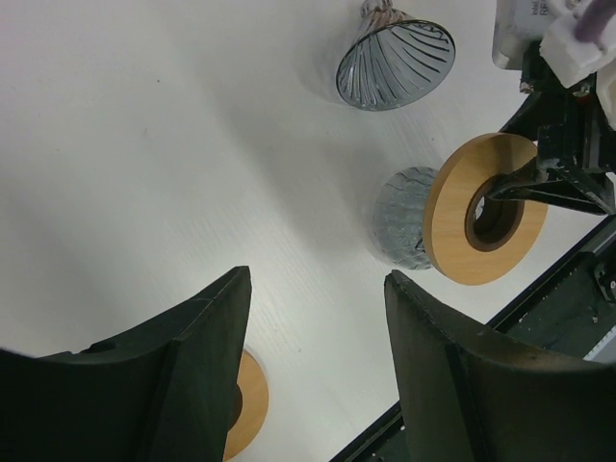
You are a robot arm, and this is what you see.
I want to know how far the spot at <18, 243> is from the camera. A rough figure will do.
30 centimetres.
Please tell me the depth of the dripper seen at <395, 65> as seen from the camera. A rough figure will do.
40 centimetres.
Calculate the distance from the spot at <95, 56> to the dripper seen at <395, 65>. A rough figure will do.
28 centimetres.
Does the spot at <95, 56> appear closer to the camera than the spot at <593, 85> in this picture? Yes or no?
No.
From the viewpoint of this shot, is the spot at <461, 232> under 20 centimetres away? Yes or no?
No.
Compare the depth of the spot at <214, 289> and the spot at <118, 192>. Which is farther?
The spot at <118, 192>.
